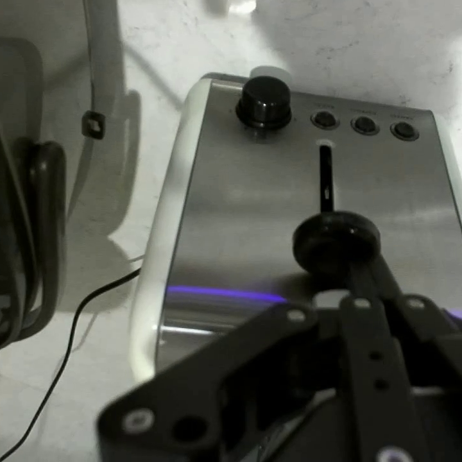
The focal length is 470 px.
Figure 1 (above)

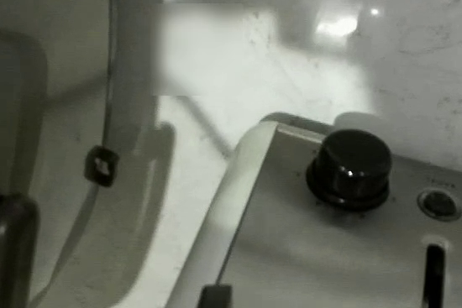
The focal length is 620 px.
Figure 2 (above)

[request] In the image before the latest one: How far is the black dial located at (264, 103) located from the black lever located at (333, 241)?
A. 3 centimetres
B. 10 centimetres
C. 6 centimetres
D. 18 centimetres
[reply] B
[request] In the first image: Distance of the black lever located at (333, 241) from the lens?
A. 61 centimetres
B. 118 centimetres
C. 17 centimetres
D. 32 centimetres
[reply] C
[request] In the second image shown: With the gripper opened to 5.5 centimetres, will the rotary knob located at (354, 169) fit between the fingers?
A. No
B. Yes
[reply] B
